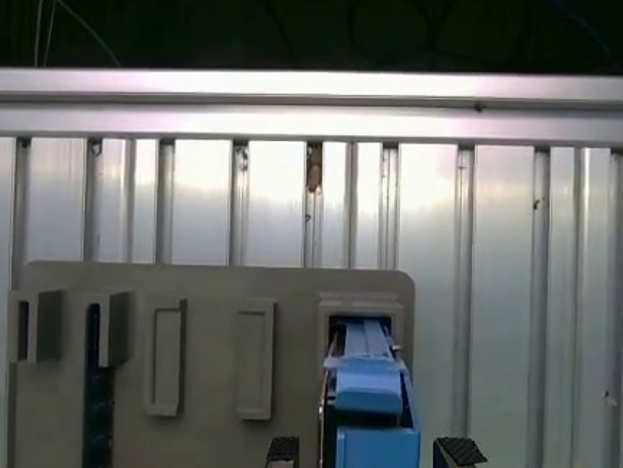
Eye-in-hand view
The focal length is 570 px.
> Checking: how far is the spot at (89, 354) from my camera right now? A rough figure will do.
0.28 meters
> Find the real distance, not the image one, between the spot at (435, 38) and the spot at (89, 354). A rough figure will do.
1.01 meters
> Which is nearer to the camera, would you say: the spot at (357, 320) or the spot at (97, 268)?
the spot at (357, 320)
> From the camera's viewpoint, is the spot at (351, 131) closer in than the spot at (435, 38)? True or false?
true
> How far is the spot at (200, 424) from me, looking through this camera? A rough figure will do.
0.29 meters
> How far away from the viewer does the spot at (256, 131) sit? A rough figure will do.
0.31 meters
